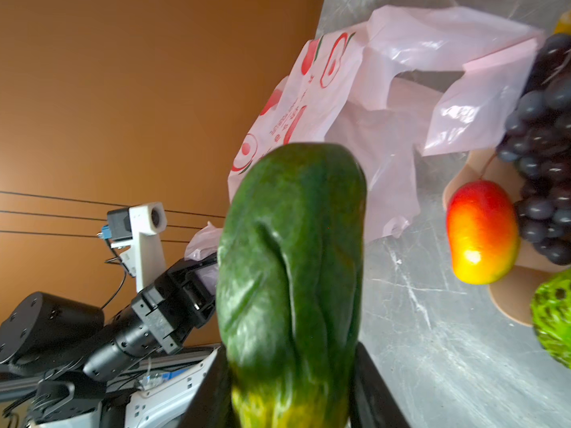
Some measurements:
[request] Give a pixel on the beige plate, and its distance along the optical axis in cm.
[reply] (510, 302), 21.1cm
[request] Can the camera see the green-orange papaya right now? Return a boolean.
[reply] True
